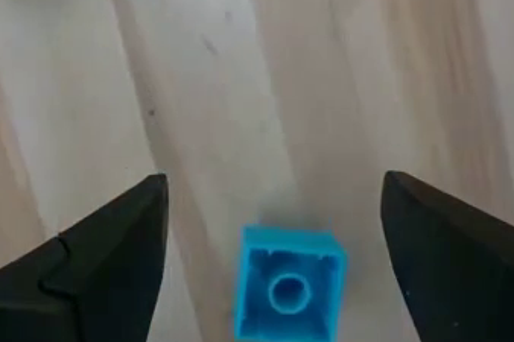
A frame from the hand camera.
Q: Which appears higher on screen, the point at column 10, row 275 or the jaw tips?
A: The jaw tips.
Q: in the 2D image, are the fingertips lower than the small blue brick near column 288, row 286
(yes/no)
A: No.
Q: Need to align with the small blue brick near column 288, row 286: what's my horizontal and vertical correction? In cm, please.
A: Right: 0.7 cm, down: 5.2 cm.
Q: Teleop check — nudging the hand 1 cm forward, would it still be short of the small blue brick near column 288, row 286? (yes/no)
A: Yes.
